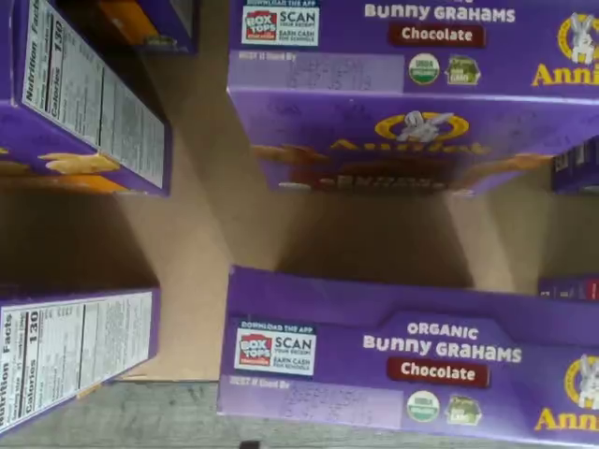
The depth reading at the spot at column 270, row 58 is 7.4 inches.
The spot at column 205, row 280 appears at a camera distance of 14.9 inches.
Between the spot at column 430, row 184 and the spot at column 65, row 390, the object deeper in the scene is the spot at column 430, row 184.
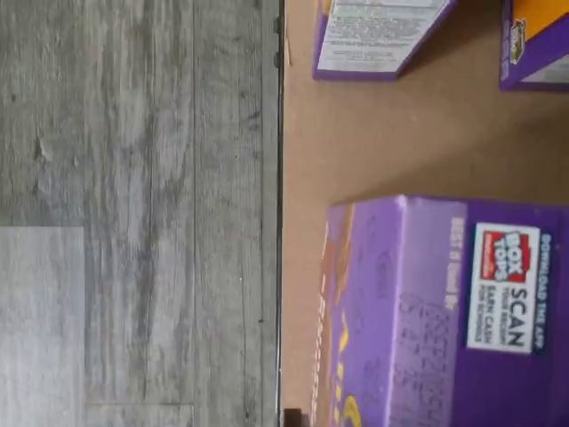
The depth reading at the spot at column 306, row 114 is 12.1 inches.
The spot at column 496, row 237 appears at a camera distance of 4.2 inches.
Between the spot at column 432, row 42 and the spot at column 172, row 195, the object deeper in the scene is the spot at column 172, row 195.
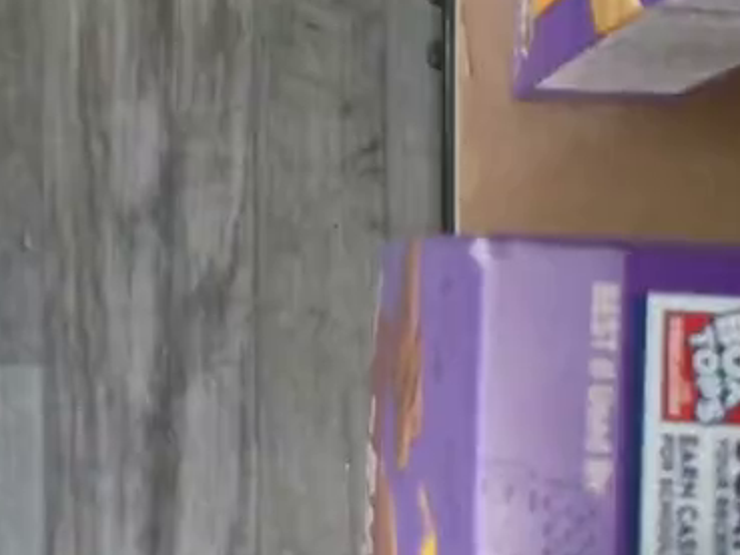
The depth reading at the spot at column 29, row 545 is 16.8 inches.
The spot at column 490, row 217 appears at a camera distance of 14.6 inches.
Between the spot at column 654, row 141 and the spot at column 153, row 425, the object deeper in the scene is the spot at column 153, row 425.
